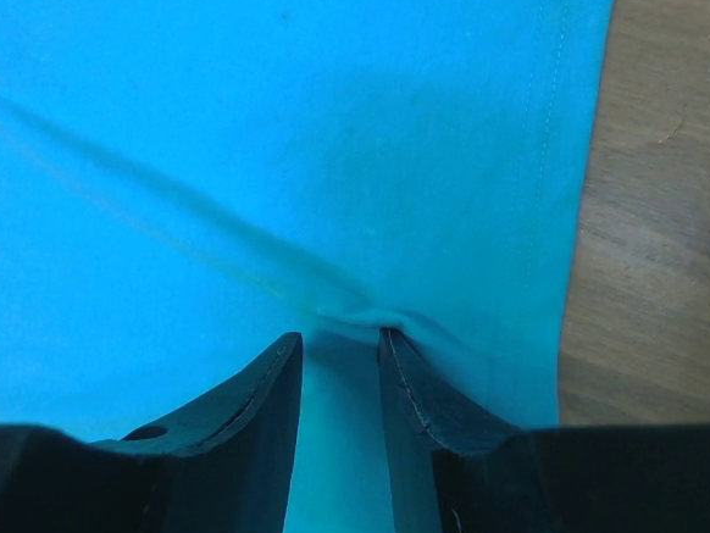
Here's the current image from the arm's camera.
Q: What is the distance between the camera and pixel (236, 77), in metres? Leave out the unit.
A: 0.149
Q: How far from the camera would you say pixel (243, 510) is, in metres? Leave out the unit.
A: 0.073
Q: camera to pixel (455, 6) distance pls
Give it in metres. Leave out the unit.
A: 0.129
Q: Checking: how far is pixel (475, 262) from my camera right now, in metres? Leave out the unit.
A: 0.133
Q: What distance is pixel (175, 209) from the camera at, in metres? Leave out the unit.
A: 0.158
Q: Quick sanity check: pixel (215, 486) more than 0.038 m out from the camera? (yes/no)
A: yes
